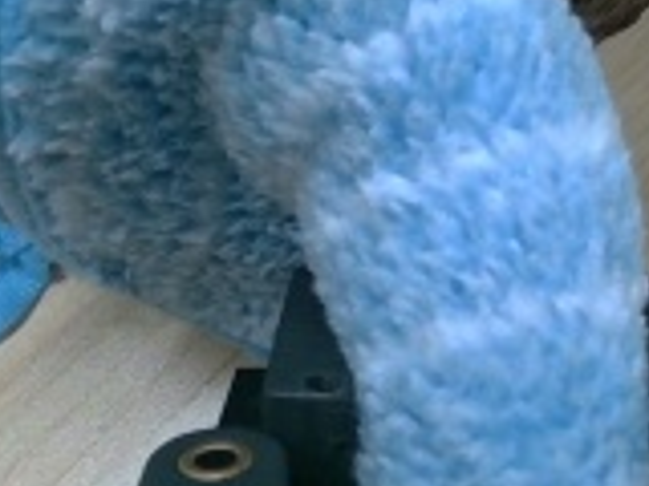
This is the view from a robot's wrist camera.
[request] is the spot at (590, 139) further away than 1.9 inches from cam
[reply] yes
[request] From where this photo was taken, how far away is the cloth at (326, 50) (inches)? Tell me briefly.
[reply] 2.8 inches, roughly.
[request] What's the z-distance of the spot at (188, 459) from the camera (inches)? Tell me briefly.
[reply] 2.9 inches, roughly.
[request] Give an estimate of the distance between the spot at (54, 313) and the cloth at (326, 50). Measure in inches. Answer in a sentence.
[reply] The distance is about 3.7 inches.
